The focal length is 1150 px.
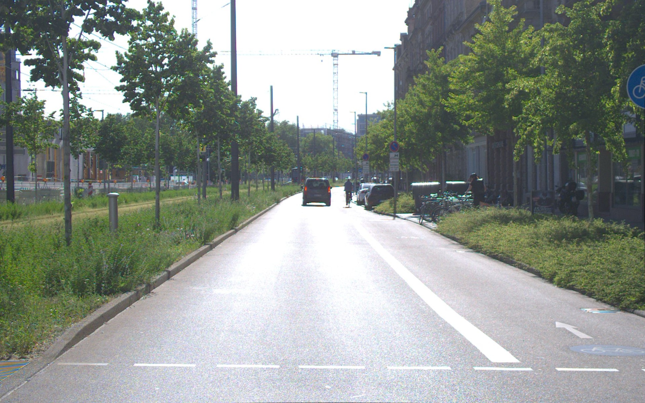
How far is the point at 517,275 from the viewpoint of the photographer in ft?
66.3

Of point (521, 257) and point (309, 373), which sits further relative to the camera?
point (521, 257)

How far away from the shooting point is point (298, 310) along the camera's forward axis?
45.7 ft

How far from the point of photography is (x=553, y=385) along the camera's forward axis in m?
8.96

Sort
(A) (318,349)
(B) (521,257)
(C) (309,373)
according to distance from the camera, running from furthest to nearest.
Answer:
(B) (521,257)
(A) (318,349)
(C) (309,373)

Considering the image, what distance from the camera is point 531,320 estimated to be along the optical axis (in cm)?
1341

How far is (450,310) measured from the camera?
14.2 meters

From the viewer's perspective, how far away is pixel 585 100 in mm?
25600

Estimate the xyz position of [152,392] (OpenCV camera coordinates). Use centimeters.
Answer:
(-123, 142, 845)

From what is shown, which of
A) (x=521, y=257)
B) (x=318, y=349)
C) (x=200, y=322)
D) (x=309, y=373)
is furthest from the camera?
(x=521, y=257)

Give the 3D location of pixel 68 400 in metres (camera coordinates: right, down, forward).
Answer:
(-1.75, 1.40, 7.99)

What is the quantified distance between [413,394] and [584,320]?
5551mm

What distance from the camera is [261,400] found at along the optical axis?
8.02 m

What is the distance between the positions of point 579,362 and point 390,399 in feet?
8.73

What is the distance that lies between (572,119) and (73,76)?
12700 mm

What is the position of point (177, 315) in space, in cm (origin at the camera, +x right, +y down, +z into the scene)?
(-164, 134, 1314)

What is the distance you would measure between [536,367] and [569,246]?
40.6 feet

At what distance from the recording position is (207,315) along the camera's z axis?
13.4 meters

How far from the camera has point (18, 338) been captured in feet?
33.8

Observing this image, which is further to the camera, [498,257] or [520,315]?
[498,257]

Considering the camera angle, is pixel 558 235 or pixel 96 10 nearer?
pixel 96 10

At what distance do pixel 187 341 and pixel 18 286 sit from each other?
2.74m

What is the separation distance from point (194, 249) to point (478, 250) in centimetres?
826
